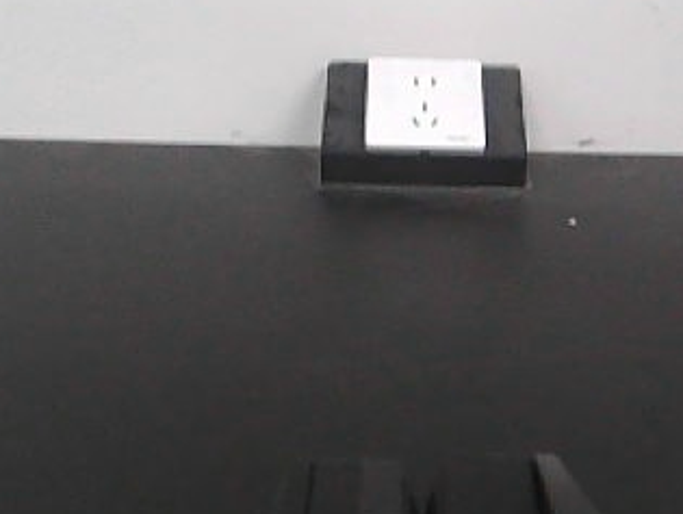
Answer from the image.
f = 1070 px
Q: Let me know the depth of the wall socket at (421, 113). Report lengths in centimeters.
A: 77
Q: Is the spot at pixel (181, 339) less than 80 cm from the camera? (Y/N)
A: Y.
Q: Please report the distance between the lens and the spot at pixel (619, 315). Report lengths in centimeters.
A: 57
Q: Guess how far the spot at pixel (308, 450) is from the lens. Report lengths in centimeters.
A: 45
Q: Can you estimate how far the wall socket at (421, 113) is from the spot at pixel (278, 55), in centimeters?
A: 13
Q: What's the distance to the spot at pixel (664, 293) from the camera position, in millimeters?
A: 597
